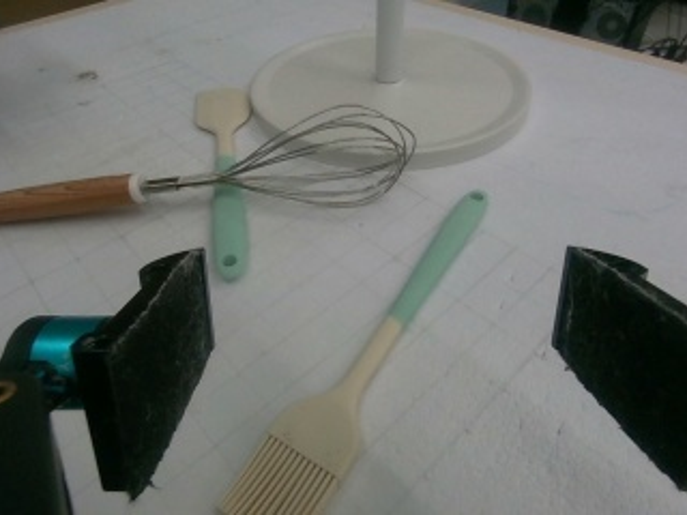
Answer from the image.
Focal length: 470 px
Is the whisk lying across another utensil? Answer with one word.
Yes
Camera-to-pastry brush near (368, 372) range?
18.5cm
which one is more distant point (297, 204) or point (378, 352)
point (297, 204)
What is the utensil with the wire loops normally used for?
It is normally used for beating or mixing ingredients such as eggs or cream.
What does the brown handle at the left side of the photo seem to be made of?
It seems to be made of wood.
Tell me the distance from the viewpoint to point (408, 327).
20.5cm
